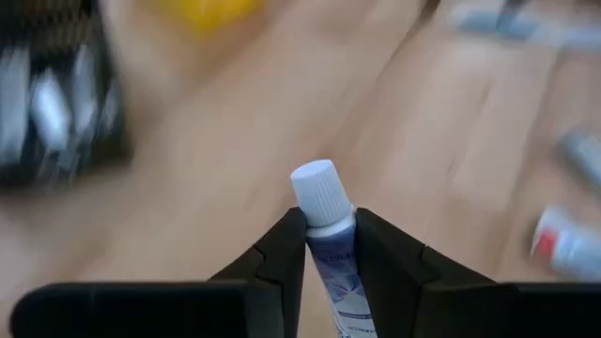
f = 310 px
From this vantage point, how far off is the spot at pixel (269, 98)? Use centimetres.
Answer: 24.2 centimetres
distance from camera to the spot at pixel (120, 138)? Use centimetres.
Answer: 19.3 centimetres
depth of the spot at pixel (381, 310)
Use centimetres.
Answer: 7.9 centimetres
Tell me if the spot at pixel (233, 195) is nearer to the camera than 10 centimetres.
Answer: no
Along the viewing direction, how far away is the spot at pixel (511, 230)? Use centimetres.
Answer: 20.7 centimetres
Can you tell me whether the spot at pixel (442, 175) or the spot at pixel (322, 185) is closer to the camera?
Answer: the spot at pixel (322, 185)
